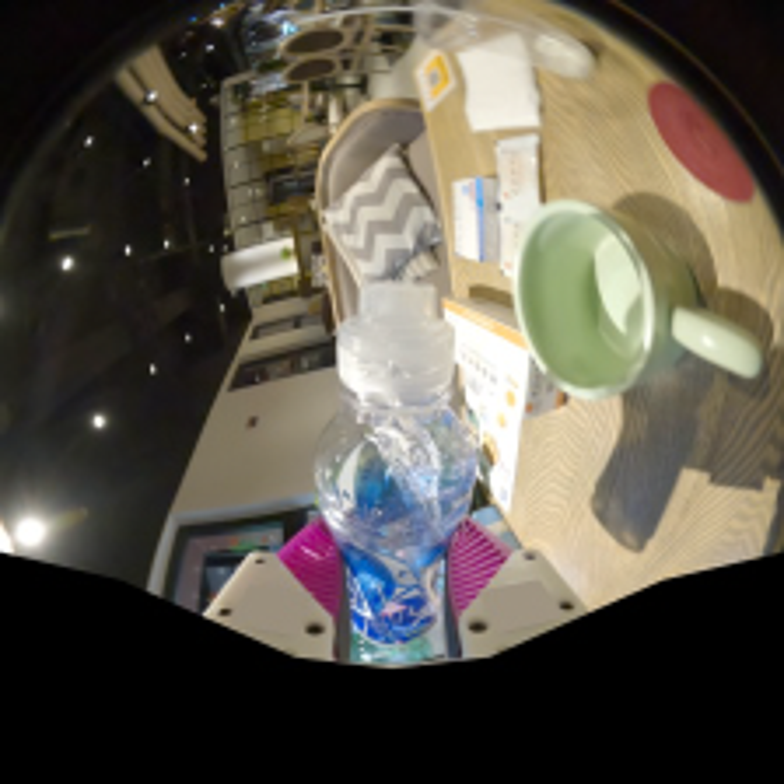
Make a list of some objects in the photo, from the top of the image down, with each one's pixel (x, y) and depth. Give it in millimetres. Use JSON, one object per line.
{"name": "beige armchair", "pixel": [351, 169], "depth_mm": 957}
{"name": "blue and white box", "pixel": [474, 201], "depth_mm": 267}
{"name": "chevron pattern pillow", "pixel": [383, 222], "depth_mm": 932}
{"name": "light green mug", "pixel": [600, 306], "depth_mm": 168}

